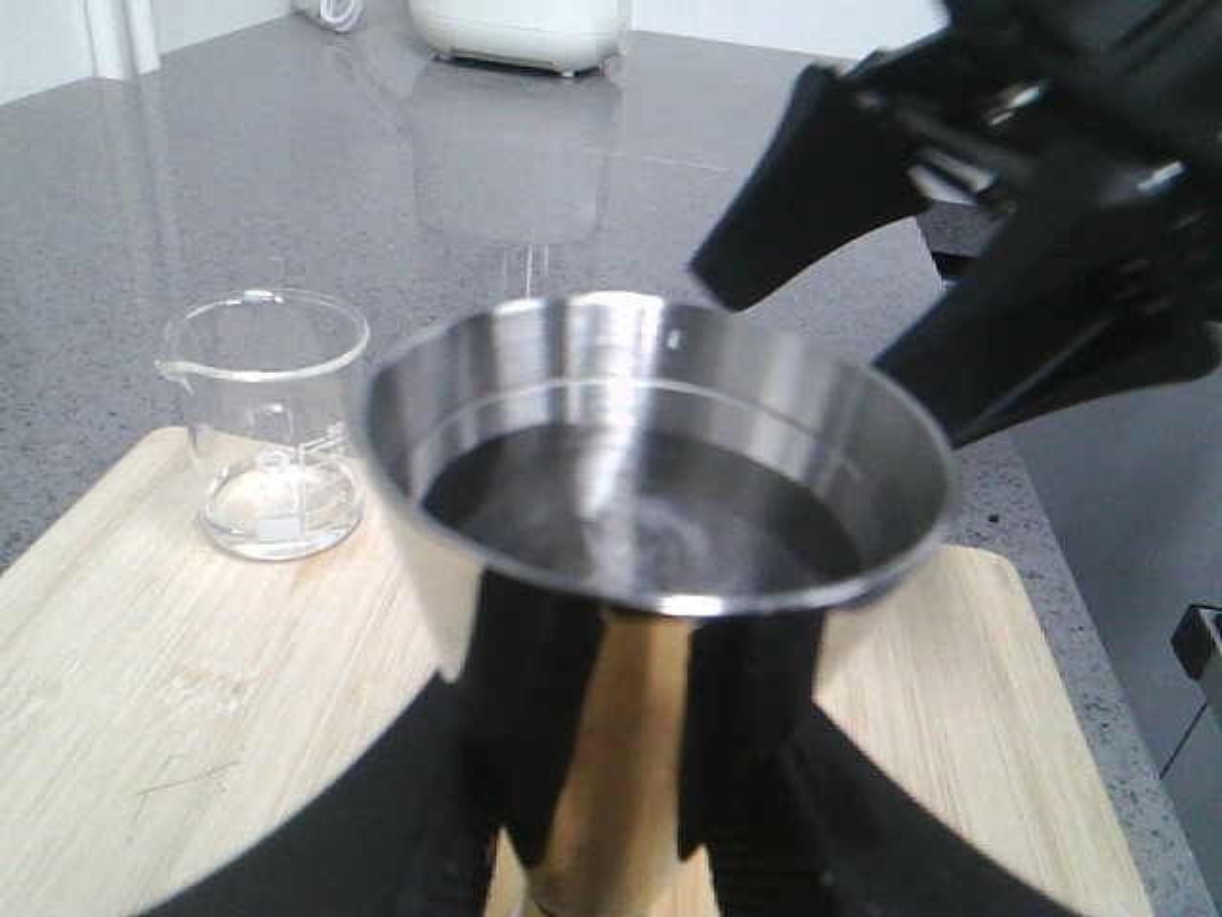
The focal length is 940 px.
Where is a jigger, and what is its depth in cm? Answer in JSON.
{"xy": [638, 486], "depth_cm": 10.0}
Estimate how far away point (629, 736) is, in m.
0.07
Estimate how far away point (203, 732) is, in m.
0.21
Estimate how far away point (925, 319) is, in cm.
19.3
